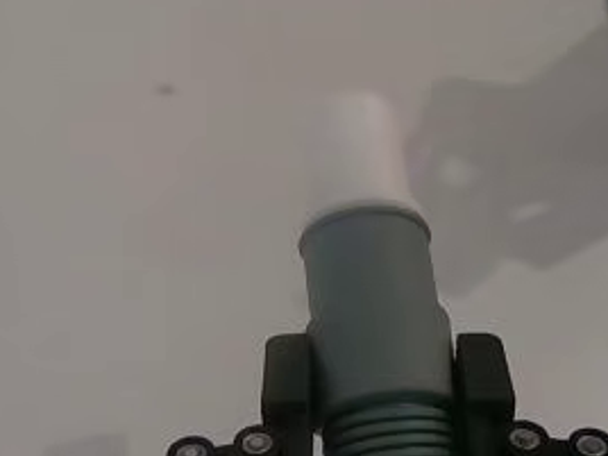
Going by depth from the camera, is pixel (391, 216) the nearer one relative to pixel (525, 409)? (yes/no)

yes

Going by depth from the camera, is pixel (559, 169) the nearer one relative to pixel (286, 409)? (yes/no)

no

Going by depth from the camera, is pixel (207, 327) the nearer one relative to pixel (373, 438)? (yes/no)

no

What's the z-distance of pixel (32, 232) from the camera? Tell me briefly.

Depth: 31.6 centimeters.

